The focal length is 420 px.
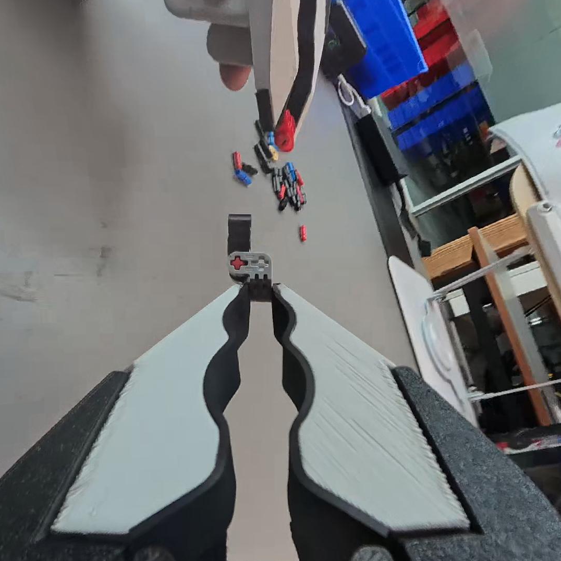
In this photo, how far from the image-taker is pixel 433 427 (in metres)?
0.079

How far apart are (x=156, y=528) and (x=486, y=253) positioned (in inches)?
73.77

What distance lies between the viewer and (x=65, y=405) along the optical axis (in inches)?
5.49

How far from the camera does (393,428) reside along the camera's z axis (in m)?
0.079

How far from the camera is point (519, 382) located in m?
1.660

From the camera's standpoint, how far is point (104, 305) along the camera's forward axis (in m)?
0.171

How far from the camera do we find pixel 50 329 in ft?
0.484

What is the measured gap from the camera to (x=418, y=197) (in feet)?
15.245

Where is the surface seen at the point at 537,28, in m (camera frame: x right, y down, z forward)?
(2.304, -2.211, 4.214)

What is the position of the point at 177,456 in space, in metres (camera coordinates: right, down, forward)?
(-0.019, 0.032, 0.071)

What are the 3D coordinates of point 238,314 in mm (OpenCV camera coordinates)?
(-13, 11, 120)

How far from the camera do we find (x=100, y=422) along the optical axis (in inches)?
3.05

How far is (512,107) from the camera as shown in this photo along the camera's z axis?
4164 millimetres

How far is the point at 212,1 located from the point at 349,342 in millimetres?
161
